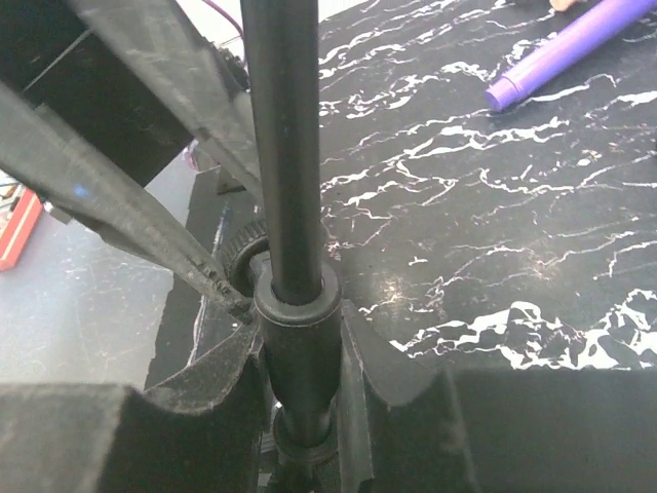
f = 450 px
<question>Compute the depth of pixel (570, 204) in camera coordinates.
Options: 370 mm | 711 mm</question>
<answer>370 mm</answer>
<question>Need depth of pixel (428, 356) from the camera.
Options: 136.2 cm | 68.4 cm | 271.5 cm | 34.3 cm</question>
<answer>34.3 cm</answer>
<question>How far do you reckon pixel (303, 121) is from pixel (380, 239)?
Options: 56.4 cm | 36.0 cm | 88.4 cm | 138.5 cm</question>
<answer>36.0 cm</answer>
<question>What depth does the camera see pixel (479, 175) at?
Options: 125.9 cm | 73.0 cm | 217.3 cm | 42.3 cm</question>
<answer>42.3 cm</answer>
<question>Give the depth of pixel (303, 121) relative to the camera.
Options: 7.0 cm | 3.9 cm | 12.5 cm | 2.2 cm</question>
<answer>7.0 cm</answer>
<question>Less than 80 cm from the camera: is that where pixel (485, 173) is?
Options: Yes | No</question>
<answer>Yes</answer>
